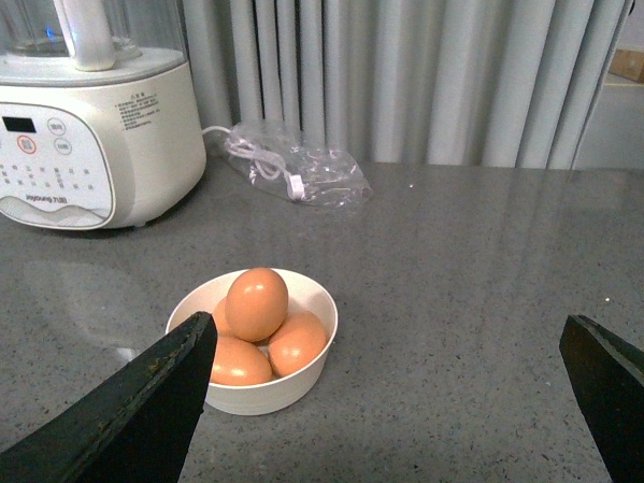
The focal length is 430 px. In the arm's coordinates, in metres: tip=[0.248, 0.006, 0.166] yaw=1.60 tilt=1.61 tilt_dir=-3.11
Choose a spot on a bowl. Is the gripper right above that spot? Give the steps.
Bowl: pixel (290, 392)
Spot straight below the gripper: below the image
Error right in the image ≈ -0.046 m
Error up in the image ≈ 0.115 m
Image right, in the arm's axes = (cos(yaw), sin(yaw)) = (cos(1.60), sin(1.60)) = (-0.029, 1.000)
Image up, in the arm's axes = (-sin(yaw), cos(yaw)) = (-1.000, -0.029)
Move = error right × image right + error up × image up = -0.046 × (-0.029, 1.000) + 0.115 × (-1.000, -0.029) = (-0.114, -0.049) m
Target = tip + move = (0.248, 0.006) + (-0.114, -0.049) = (0.134, -0.043) m
Distance to move = √((-0.114)² + (-0.049)²) = 0.124 m
Lined up (within 0.02 m)? 0.124 ≥ 0.02, so no
